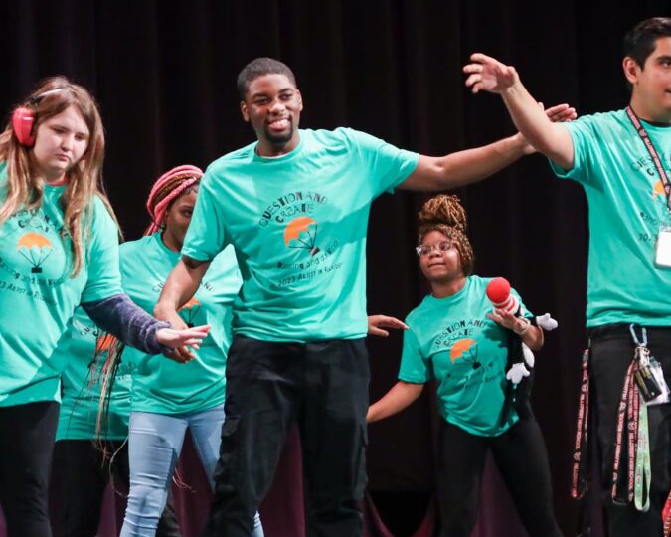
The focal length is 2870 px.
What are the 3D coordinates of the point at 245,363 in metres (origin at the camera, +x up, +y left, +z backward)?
(-0.22, 0.21, -6.72)

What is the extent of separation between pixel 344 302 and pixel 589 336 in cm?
60

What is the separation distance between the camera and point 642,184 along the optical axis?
6570mm

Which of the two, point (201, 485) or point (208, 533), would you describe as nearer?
point (208, 533)

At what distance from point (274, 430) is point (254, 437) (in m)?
0.07

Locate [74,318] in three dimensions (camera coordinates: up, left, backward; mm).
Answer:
(-165, 857, -9430)

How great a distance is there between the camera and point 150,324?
674 centimetres

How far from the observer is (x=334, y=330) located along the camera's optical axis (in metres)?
6.76

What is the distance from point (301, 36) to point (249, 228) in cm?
534

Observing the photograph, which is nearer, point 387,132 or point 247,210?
point 247,210

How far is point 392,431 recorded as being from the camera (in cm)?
1204

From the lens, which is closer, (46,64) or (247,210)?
(247,210)

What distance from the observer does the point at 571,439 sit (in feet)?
39.6

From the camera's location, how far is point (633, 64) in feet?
22.5

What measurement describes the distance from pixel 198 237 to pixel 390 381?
519 centimetres

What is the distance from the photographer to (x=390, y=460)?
12005 mm

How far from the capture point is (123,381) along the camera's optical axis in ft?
30.7

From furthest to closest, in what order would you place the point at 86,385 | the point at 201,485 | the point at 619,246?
the point at 201,485, the point at 86,385, the point at 619,246

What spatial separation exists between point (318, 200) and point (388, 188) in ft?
1.14

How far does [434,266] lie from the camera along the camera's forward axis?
387 inches

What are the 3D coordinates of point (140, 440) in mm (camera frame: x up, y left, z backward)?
(-515, 586, -8634)

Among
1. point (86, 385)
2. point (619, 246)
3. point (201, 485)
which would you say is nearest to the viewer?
point (619, 246)

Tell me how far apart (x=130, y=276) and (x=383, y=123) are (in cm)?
349
